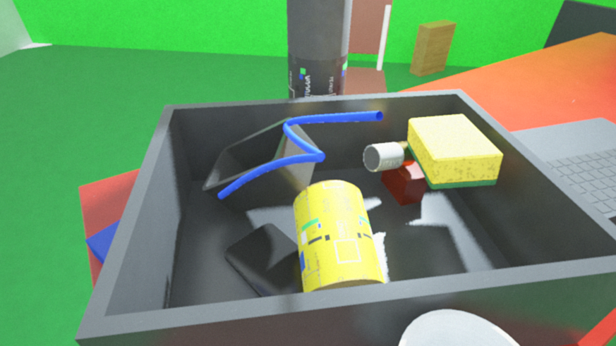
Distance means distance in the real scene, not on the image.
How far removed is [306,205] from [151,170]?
153mm

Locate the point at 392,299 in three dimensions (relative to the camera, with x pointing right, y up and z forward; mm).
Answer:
(56, -83, 226)

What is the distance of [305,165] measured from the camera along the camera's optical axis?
0.37m

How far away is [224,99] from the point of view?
2.75 meters

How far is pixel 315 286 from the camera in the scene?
28.8 cm

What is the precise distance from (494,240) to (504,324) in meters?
0.16

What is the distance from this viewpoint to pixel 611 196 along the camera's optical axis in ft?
1.54

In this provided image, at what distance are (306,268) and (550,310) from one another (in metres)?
0.20

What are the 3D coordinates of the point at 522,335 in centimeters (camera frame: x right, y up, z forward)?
(18.4, -13.9, 29.4)

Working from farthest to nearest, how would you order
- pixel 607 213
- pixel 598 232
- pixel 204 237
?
1. pixel 607 213
2. pixel 204 237
3. pixel 598 232

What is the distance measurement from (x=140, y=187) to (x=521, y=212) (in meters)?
0.39

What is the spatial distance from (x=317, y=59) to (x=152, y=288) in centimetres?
33.9

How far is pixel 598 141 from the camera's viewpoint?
57.9cm

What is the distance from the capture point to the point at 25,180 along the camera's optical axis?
1.94 m

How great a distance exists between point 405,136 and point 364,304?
33.0 centimetres

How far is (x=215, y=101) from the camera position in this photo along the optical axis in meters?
2.73

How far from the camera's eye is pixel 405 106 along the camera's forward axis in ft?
1.54

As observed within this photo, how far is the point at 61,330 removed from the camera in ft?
4.17

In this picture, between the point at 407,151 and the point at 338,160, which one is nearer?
the point at 407,151

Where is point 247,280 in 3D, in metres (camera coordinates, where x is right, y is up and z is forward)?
(-0.064, -0.114, 0.361)

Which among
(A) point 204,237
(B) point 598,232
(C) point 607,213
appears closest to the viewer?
(B) point 598,232

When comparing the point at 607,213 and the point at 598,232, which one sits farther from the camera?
the point at 607,213
